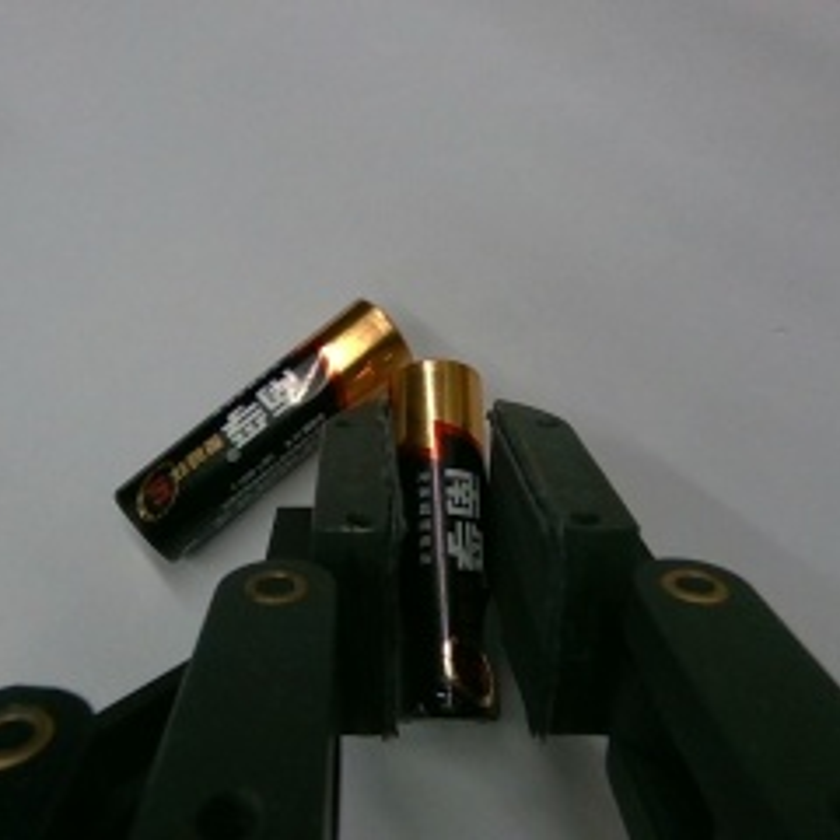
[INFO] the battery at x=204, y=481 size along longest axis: 4.8 cm
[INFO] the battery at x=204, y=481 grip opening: 1.4 cm
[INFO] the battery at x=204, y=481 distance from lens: 11.1 cm
